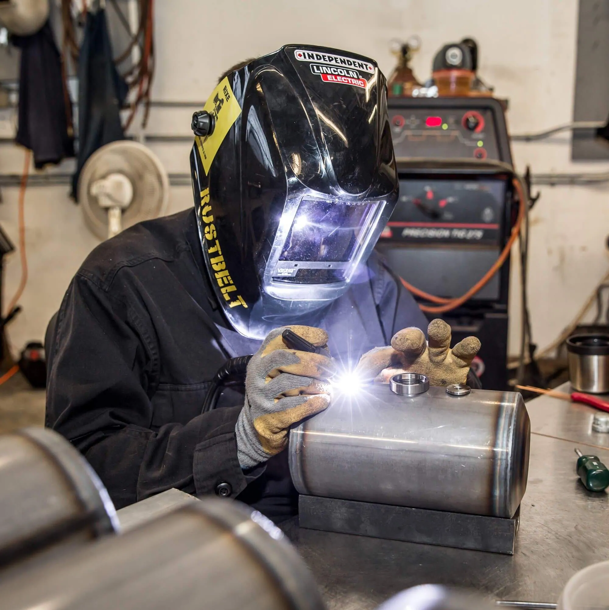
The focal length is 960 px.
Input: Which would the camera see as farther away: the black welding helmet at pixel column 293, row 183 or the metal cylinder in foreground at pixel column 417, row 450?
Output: the black welding helmet
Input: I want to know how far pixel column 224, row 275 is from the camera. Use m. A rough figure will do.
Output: about 1.20 m
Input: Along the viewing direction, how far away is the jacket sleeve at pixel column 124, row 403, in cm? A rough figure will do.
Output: about 118 cm
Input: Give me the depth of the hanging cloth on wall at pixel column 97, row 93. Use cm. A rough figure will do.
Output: about 275 cm
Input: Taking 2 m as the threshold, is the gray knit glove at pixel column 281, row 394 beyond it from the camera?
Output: no
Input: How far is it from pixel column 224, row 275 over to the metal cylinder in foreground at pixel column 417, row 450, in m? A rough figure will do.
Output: about 0.39 m
